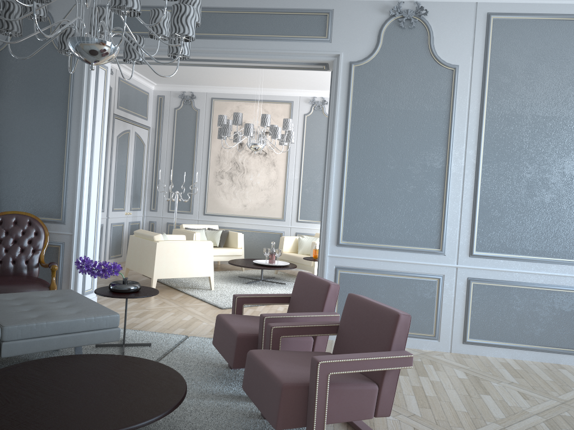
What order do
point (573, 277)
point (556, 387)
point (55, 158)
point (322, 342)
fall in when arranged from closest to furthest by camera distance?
point (322, 342) → point (556, 387) → point (573, 277) → point (55, 158)

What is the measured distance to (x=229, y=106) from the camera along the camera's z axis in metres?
7.73

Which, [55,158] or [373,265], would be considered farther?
[55,158]

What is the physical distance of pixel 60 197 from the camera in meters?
4.19

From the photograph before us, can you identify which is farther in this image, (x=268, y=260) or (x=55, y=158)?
(x=268, y=260)

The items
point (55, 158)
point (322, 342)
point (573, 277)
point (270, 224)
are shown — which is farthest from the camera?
point (270, 224)

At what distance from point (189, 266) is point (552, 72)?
12.5 ft

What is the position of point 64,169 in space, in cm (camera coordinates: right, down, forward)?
(-187, -31, 417)

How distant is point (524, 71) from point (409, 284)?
181 cm

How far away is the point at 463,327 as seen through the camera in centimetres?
377

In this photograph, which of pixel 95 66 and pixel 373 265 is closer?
pixel 373 265

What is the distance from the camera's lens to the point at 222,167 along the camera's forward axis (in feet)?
25.4

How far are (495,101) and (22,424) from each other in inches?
140

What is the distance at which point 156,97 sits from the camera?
310 inches

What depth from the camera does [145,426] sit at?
2.24m

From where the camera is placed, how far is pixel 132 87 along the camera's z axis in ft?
23.5

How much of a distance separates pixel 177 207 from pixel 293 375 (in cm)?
559

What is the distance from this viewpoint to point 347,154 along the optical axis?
3872mm

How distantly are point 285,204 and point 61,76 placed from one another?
13.2 ft

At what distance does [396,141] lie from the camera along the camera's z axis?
3.83m

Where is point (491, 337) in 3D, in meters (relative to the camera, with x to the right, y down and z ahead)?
(1.54, 0.99, 3.74)

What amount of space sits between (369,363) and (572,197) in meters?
2.53

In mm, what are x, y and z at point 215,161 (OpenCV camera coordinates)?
(-1116, -700, 7760)
